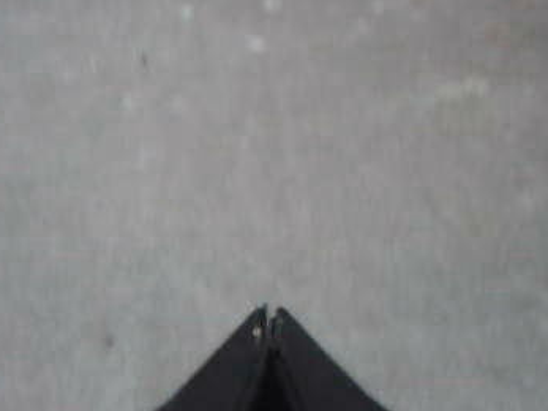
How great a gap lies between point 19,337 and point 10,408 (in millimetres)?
34

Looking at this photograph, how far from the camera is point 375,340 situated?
27.0cm

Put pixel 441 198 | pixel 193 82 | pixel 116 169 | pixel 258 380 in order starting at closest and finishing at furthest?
pixel 258 380
pixel 441 198
pixel 116 169
pixel 193 82

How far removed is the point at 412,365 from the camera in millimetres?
260

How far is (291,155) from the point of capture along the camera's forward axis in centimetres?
37.4

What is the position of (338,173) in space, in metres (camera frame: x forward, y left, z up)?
(0.359, -0.032, 0.016)

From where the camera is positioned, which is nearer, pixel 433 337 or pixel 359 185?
pixel 433 337

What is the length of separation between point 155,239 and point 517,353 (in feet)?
0.521

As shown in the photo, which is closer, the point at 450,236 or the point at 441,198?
the point at 450,236

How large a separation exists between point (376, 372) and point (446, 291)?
0.168 ft

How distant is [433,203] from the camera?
336 mm

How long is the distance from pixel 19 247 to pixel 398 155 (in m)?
0.190

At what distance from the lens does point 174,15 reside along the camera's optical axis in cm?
53.5

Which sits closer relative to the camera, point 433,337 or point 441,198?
point 433,337

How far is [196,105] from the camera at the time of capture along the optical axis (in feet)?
1.385

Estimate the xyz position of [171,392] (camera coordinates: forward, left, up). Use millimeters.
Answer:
(255, 36, -66)

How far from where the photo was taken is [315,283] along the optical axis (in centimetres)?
29.6

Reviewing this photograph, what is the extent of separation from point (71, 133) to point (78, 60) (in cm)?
9.6

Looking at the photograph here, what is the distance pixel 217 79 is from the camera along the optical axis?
0.448 meters

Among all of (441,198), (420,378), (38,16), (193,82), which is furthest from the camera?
(38,16)

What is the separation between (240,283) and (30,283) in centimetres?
8.9

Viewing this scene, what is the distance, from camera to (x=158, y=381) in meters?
0.259

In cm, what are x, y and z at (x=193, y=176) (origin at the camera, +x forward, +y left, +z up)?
(36.3, 4.1, 1.5)
